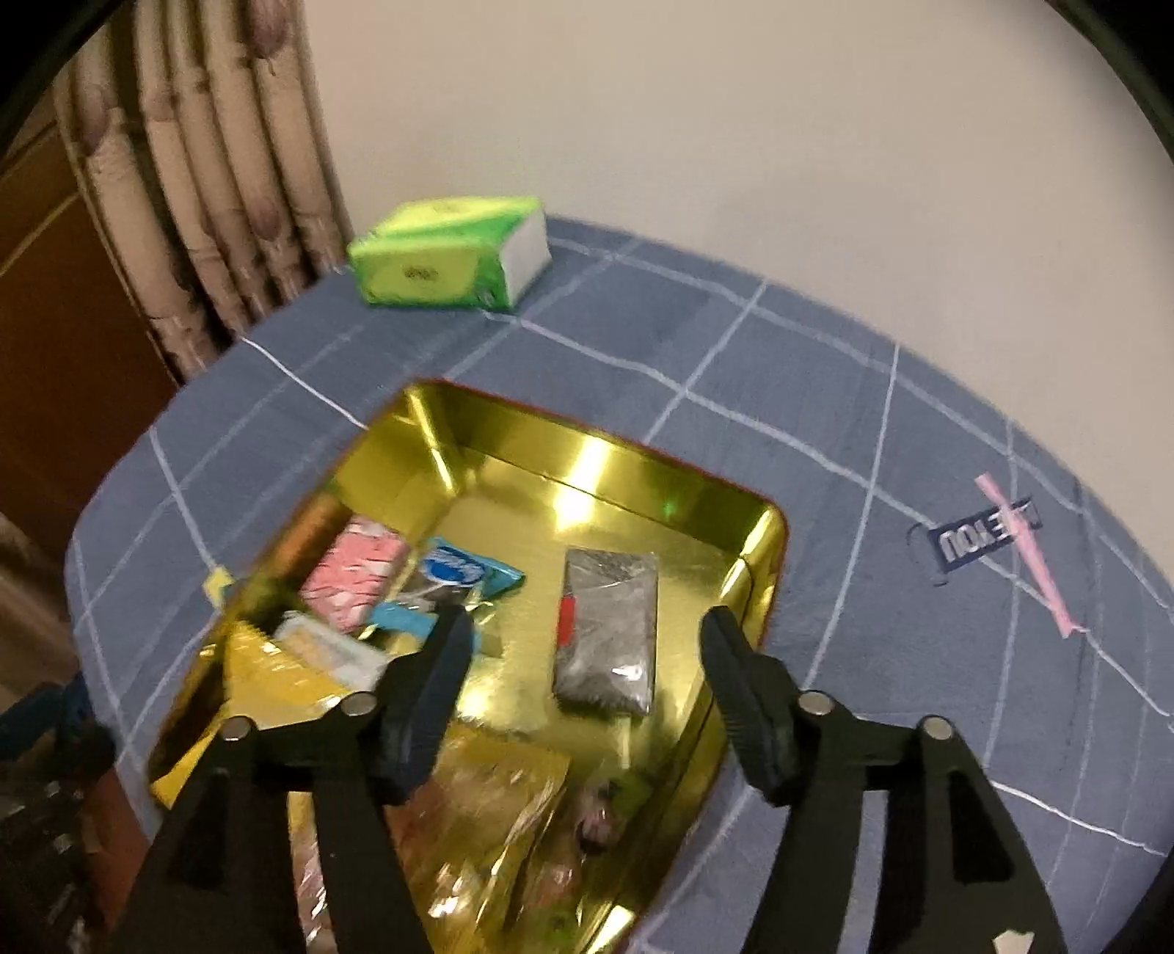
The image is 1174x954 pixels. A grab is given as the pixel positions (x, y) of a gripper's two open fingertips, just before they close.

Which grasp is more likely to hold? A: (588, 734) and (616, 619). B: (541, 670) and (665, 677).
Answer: B

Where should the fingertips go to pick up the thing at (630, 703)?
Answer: [[533, 636], [678, 646]]

